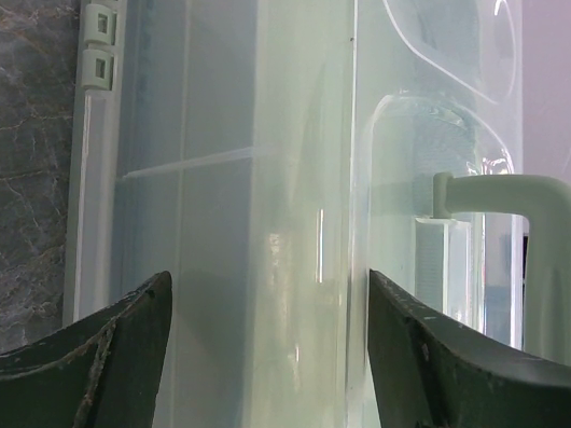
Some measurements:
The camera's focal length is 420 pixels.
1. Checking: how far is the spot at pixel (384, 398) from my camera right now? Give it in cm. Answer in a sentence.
The spot at pixel (384, 398) sits about 11.8 cm away.
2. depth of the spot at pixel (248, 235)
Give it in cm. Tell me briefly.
Depth: 14.3 cm.
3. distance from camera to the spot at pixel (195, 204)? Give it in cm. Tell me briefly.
Approximately 16.6 cm.
